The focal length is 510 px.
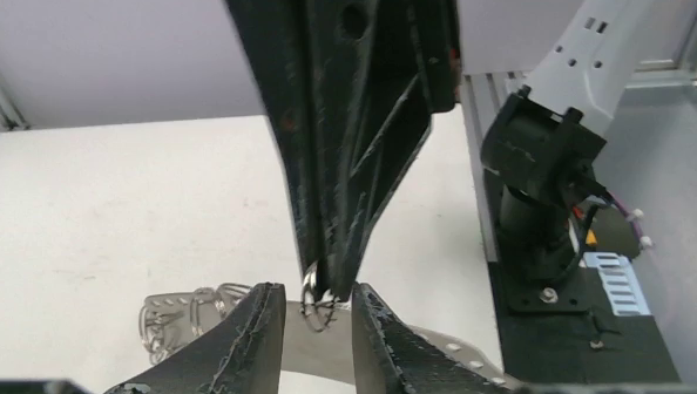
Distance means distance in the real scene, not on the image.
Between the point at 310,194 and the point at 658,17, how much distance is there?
0.36 metres

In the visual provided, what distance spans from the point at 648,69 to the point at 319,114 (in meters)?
0.68

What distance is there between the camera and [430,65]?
179 mm

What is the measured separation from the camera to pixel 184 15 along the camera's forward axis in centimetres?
69.0

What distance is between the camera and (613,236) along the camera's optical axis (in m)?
0.51

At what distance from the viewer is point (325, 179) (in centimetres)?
15.4

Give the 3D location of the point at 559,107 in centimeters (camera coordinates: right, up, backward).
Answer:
(16.2, 6.9, -40.8)

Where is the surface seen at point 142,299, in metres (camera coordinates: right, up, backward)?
(-0.206, -0.103, -0.493)

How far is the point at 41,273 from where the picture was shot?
1.742 ft

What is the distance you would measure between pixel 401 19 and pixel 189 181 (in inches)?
19.73

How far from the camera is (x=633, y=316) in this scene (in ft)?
1.43

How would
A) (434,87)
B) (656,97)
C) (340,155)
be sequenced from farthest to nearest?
(656,97)
(434,87)
(340,155)

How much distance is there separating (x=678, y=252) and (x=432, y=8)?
435 millimetres

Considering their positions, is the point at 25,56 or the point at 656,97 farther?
the point at 25,56

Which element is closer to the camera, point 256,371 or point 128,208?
point 256,371

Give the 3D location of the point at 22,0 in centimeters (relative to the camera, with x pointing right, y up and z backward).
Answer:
(-44.5, 26.8, -68.4)

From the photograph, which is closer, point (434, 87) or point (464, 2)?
point (434, 87)

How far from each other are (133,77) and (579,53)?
0.61 meters

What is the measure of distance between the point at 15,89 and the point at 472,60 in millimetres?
691

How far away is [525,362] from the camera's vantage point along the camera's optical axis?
0.41 metres

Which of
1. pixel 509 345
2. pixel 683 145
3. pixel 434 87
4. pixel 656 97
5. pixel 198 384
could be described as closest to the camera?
pixel 198 384

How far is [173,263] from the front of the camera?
1.715 feet

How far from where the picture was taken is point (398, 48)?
16.9 cm
